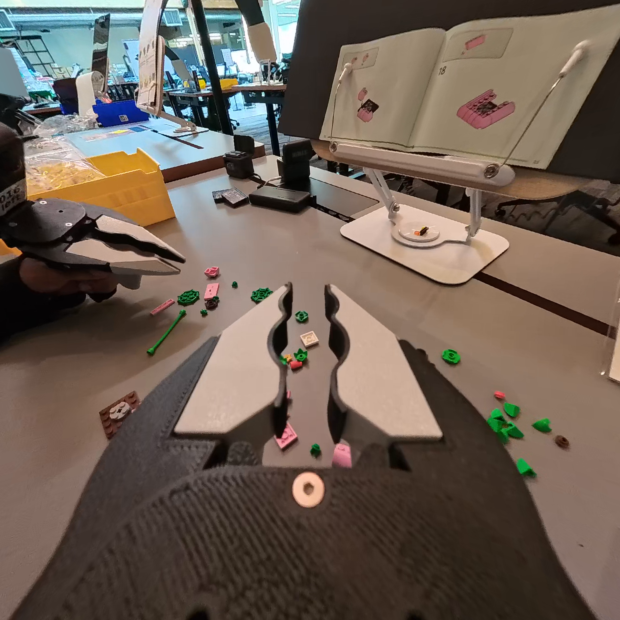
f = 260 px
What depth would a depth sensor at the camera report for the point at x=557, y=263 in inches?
14.0 inches

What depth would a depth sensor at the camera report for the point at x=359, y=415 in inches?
2.7 inches

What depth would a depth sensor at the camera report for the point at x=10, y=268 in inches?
11.9 inches

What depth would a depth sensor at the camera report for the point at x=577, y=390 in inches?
9.0 inches

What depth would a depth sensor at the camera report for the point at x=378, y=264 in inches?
15.1 inches

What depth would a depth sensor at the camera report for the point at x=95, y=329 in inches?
13.0 inches

